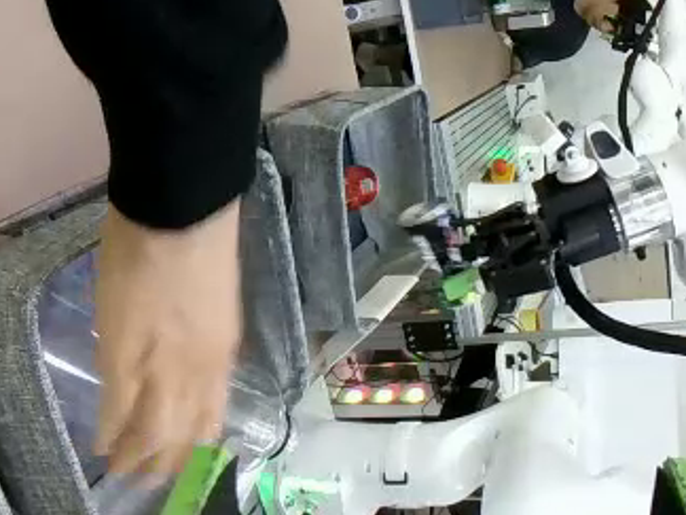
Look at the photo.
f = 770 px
Prompt: I'd like the distance from the camera to the point at (333, 7). (in cm)
Response: Around 96.7 cm

Prompt: I'd like the distance from the camera to the point at (456, 132). (in cm)
Response: Around 204.9 cm

Prompt: I'd like the distance from the camera to the point at (488, 176). (in cm)
Response: Around 224.9 cm

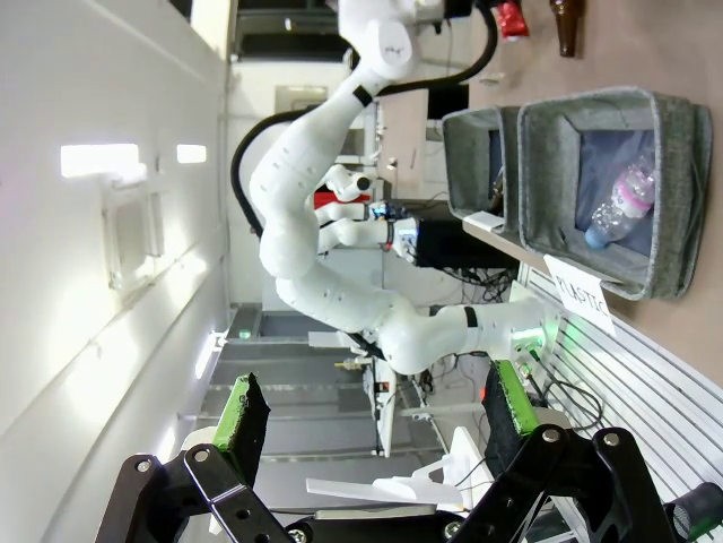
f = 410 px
Prompt: I'd like the distance from the camera to the point at (674, 419). (in cm)
Response: Around 49.0 cm

Prompt: I'd like the distance from the camera to the point at (410, 127). (in cm)
Response: Around 203.3 cm

Prompt: I'd like the distance from the camera to the point at (36, 141). (in cm)
Response: Around 154.0 cm

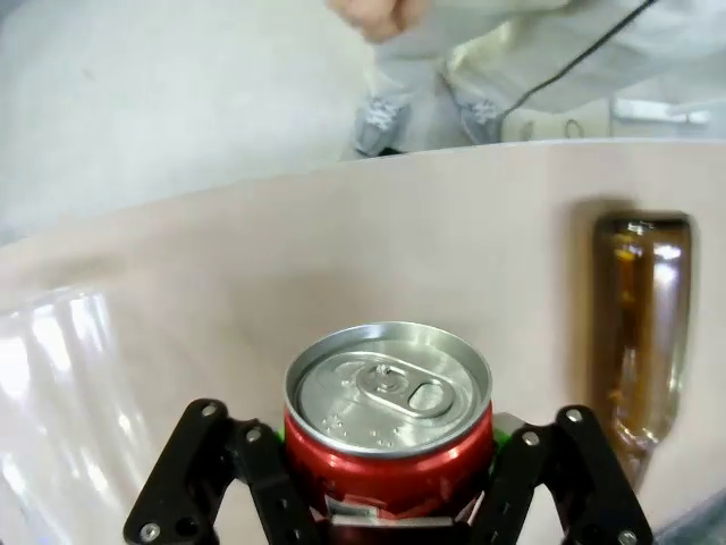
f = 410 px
Prompt: I'd like the distance from the camera to the point at (150, 512). (in cm)
Response: Around 7.5 cm

Prompt: I'd like the distance from the camera to the point at (634, 307). (in cm)
Response: Around 15.2 cm

Prompt: I'd like the distance from the camera to the point at (545, 504). (in cm)
Response: Around 21.8 cm

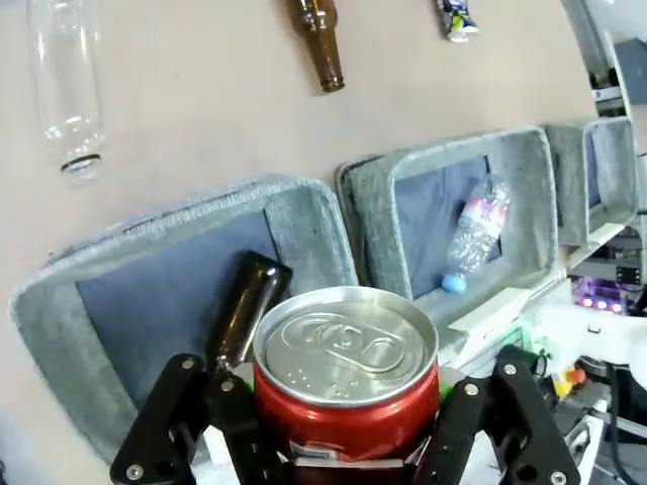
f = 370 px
Prompt: I'd like the distance from the camera to the point at (386, 356). (in cm)
Response: Around 10.2 cm

Prompt: I'd like the distance from the camera to the point at (99, 165). (in cm)
Response: Around 32.1 cm

Prompt: I'd like the distance from the camera to the point at (34, 398). (in cm)
Response: Around 30.1 cm

